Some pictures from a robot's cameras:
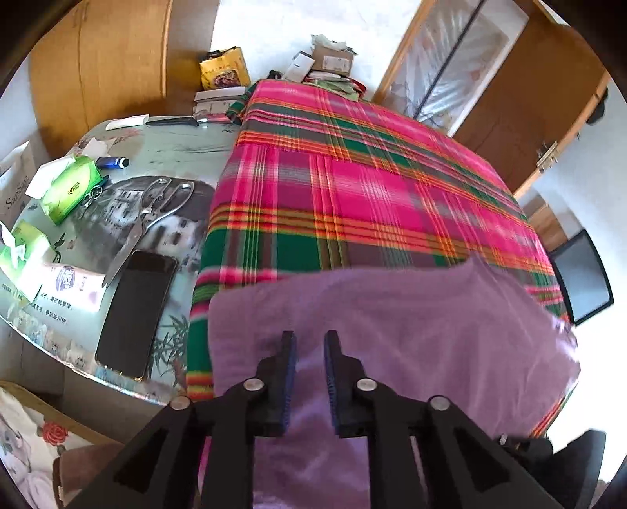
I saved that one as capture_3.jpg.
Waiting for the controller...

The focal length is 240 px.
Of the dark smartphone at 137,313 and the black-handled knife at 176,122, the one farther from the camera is the black-handled knife.
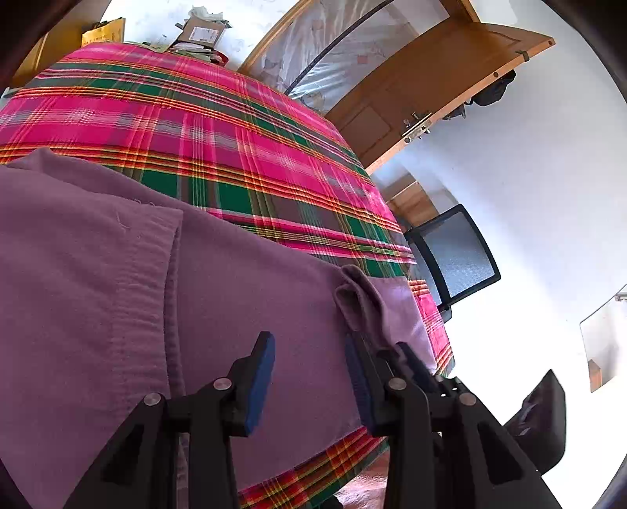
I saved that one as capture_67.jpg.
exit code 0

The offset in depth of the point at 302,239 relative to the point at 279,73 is -939mm.
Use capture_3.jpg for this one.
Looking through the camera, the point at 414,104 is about 1306mm away.
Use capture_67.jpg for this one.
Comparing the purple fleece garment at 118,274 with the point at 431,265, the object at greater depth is the point at 431,265.
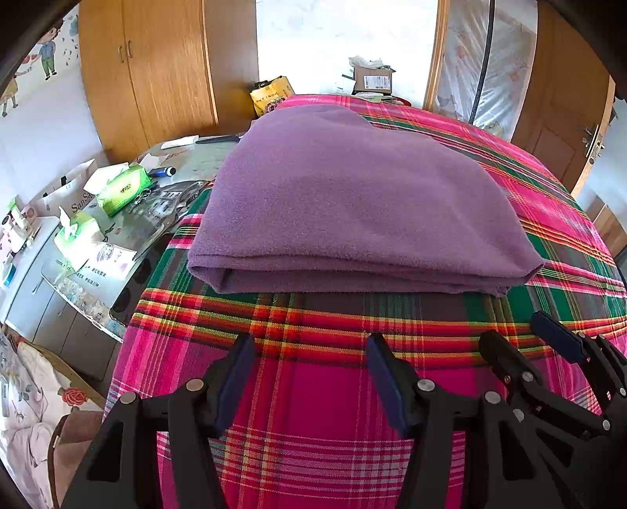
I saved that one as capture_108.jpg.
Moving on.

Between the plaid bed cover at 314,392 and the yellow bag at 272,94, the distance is 1321mm.
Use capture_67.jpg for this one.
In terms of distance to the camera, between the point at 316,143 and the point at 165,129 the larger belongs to the point at 316,143.
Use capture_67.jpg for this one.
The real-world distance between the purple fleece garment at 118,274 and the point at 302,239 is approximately 189mm.
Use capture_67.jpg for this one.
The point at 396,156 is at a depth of 1355mm.
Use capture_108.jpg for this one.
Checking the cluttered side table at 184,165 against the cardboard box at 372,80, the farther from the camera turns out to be the cardboard box.
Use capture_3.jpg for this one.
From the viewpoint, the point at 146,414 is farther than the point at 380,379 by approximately 49mm.
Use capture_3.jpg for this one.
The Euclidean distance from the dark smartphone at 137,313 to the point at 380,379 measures 275mm.
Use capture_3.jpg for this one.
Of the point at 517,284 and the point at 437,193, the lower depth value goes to the point at 517,284.
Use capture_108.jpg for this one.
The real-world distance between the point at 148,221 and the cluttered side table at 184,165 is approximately 213mm.
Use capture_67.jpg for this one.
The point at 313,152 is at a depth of 401mm.
